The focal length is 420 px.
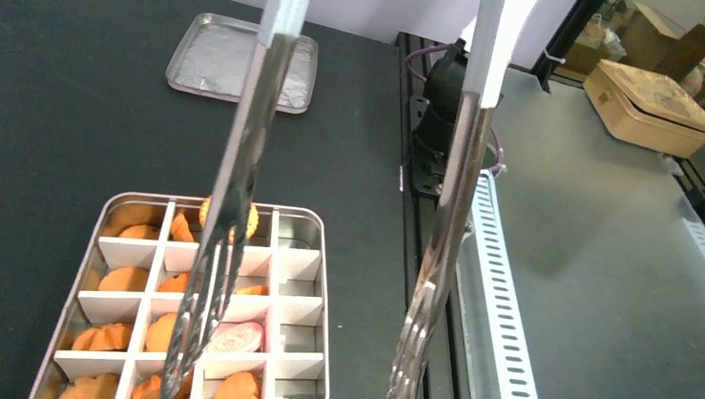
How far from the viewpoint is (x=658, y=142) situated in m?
0.73

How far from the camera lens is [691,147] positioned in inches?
28.79

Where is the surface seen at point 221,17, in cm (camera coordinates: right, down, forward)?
(-20.3, -28.3, 65.0)

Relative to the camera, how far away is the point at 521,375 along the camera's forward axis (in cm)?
39.3

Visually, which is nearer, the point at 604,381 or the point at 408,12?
the point at 604,381

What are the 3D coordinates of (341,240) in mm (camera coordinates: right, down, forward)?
(-12, 43, 447)

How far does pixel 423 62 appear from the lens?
73.2 centimetres

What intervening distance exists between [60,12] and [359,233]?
510mm

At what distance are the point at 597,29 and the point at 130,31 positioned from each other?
3299 millimetres

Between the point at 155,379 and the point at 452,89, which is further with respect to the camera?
the point at 452,89

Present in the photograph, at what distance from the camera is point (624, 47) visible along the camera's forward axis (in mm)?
2873

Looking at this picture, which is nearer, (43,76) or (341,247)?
(341,247)

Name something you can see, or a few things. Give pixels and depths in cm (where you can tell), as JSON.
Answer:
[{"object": "flat silver lid", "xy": [241, 61]}, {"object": "tan case", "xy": [652, 108], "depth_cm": 69.5}]

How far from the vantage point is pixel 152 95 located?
0.52 meters

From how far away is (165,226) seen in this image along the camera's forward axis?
35.0 cm

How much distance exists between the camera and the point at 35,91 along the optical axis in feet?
1.55

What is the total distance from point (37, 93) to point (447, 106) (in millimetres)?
464

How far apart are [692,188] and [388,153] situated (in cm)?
53.8
